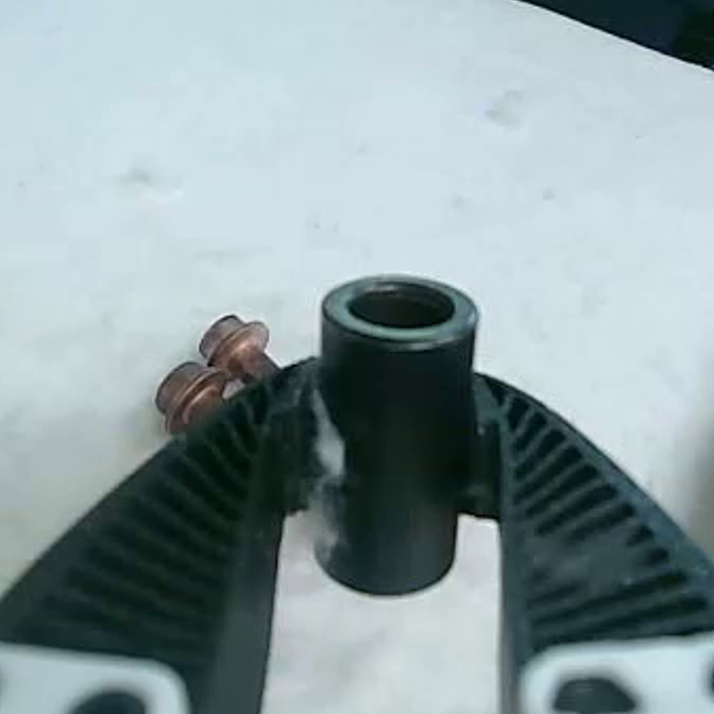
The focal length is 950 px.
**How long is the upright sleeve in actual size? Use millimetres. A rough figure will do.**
About 43 millimeters

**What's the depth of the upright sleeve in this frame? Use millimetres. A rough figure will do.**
About 122 millimeters

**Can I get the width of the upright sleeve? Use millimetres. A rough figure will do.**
About 22 millimeters

